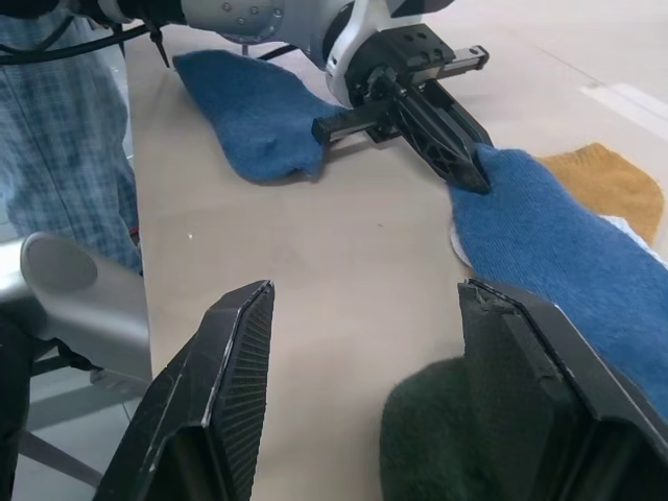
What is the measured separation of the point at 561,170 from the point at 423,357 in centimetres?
16.0

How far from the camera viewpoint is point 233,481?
0.216ft

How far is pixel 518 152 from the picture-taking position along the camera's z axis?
8.45 inches

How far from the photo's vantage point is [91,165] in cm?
67.5

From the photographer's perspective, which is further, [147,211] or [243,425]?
[147,211]

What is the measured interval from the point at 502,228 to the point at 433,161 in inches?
2.33

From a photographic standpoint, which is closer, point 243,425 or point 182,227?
point 243,425

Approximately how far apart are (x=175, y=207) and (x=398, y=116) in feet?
0.44

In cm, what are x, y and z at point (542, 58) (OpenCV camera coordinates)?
(20.0, -18.0, 38.3)

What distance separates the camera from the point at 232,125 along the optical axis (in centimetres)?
25.4

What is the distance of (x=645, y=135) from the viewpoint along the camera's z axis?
28.7 centimetres

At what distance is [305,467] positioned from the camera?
131mm

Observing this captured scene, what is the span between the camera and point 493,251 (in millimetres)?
189

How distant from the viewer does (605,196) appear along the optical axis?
231 millimetres

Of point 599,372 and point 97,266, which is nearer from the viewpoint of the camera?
point 599,372

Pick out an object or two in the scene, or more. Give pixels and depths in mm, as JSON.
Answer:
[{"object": "dark green sock", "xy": [439, 439], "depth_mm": 129}]

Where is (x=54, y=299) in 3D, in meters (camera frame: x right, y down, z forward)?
(-0.217, 0.039, 0.320)

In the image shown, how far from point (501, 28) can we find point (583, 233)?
351 mm
